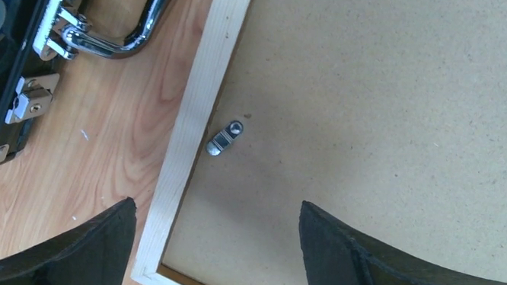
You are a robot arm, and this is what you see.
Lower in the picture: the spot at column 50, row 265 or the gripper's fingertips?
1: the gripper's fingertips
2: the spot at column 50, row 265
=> 2
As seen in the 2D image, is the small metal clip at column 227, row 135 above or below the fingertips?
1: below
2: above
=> 2
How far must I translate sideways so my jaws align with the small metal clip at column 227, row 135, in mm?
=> Right 6 mm.
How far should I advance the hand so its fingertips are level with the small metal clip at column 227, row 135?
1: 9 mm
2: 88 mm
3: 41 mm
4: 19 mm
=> 3
